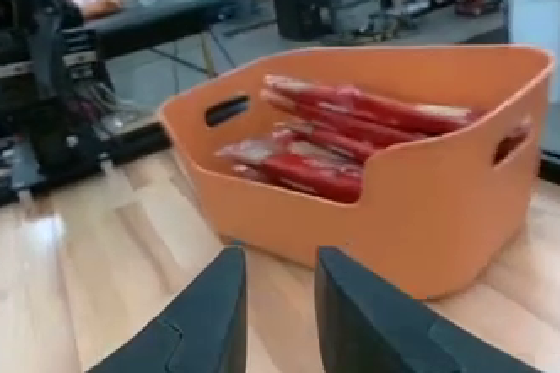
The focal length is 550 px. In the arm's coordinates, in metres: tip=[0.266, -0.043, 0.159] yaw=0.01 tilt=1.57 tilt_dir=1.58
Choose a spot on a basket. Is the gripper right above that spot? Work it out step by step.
Basket: pixel (439, 220)
Going straight down, the gripper lands: below the image
Offset right in the image ≈ 0.086 m
Offset up in the image ≈ 0.184 m
Image right, in the arm's axes = (cos(yaw), sin(yaw)) = (cos(0.01), sin(0.01)) = (1.000, 0.010)
Image up, in the arm's axes = (-sin(yaw), cos(yaw)) = (-0.010, 1.000)
Move = offset right × image right + offset up × image up = 0.086 × (1.000, 0.010) + 0.184 × (-0.010, 1.000) = (0.084, 0.185) m
Goal = tip + move = (0.266, -0.043) + (0.084, 0.185) = (0.350, 0.142) m
Length of the move = √(0.084² + 0.185²) = 0.203 m
Lined up (within 0.02 m)? 0.203 ≥ 0.02, so no
